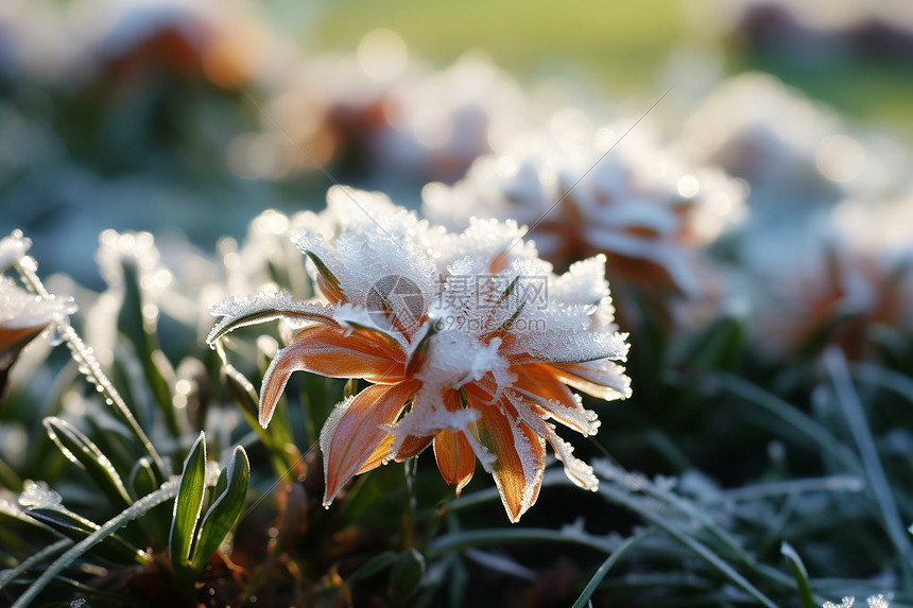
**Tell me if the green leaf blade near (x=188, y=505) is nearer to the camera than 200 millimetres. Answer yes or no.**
yes

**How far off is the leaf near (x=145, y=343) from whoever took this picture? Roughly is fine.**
17 centimetres

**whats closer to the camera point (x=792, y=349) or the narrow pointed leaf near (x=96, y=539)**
the narrow pointed leaf near (x=96, y=539)

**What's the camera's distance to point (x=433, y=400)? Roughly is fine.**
12 centimetres

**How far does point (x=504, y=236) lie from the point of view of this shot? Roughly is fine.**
14 centimetres

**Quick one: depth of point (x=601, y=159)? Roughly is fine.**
21 centimetres

